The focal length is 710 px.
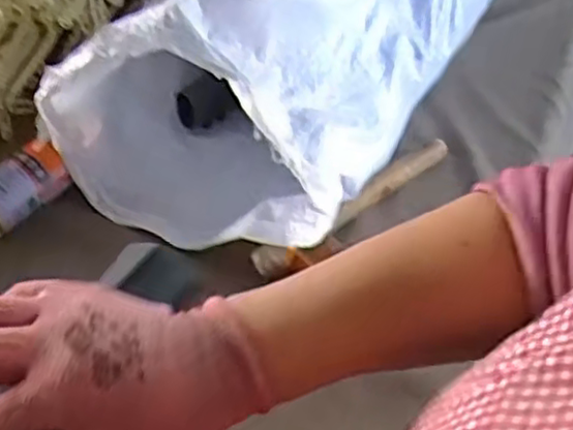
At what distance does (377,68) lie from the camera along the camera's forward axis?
74.2 cm

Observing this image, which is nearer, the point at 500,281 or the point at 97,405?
the point at 97,405

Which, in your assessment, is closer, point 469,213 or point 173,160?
point 469,213

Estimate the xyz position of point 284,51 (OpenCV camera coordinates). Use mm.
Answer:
(-1, -161, 686)

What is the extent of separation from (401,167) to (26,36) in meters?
0.518

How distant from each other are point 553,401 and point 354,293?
0.129 m

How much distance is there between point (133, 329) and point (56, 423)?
0.053 meters

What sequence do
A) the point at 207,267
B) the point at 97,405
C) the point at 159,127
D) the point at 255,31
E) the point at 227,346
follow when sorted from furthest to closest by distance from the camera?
1. the point at 159,127
2. the point at 207,267
3. the point at 255,31
4. the point at 227,346
5. the point at 97,405

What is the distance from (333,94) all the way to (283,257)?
6.86 inches

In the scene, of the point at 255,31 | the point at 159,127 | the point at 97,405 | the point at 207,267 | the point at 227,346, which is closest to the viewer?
the point at 97,405

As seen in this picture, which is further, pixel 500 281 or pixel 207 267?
pixel 207 267

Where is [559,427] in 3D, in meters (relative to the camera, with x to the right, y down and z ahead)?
(0.087, 0.067, 0.236)

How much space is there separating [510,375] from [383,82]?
1.677 ft

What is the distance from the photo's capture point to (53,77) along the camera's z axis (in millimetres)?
733

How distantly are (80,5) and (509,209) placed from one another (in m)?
0.682

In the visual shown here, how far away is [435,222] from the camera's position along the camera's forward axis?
38.4 centimetres

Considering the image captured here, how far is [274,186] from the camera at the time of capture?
915mm

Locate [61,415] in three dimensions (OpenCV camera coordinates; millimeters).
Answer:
(-92, 81, 302)

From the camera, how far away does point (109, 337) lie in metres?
0.326

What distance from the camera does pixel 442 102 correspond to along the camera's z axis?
0.937 meters

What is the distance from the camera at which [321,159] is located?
67.9cm

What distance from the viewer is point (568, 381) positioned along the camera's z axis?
0.823 feet

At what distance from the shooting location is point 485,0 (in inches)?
37.47
